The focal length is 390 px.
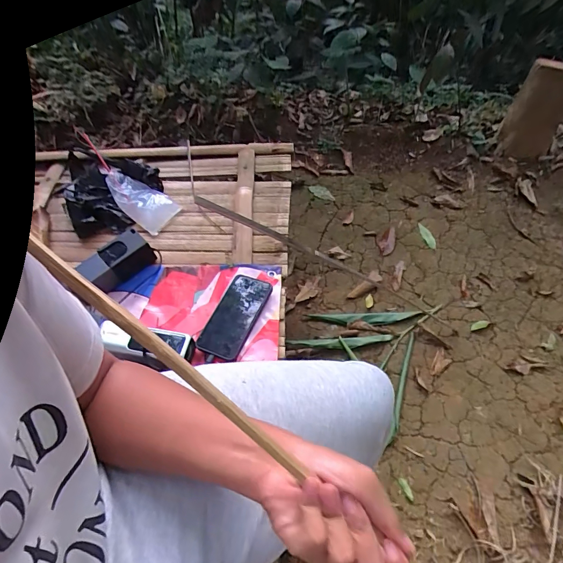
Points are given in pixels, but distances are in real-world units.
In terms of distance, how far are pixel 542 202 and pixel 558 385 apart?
719 mm

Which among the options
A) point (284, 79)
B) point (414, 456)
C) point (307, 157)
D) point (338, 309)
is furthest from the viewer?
point (284, 79)

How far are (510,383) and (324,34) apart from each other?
2221mm

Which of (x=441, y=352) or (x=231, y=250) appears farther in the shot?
(x=441, y=352)

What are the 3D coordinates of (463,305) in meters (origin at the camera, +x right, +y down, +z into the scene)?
(0.572, 0.077, 1.216)

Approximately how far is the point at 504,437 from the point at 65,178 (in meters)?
1.276

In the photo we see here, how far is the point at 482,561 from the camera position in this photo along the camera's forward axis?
2.756 ft

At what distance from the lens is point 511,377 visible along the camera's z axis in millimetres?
1078

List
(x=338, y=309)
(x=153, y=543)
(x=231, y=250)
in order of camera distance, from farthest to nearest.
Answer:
(x=338, y=309) → (x=231, y=250) → (x=153, y=543)

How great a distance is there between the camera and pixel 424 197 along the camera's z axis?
1489mm

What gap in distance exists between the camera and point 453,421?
1.035 metres

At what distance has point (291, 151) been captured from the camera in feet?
3.090

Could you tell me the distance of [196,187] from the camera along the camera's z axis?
2.975ft

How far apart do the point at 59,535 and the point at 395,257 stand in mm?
1212

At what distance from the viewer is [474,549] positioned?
85.1 cm

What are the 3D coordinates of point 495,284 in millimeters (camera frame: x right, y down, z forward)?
(689, 10, 1246)

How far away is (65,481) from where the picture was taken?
1.026 ft

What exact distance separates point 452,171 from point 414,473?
3.790ft

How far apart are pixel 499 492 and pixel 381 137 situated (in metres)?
1.337

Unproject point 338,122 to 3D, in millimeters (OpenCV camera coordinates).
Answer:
(265, -737, 1788)

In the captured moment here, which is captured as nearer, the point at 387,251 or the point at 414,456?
the point at 414,456

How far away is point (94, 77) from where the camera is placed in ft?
6.270

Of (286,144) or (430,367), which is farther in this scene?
(430,367)
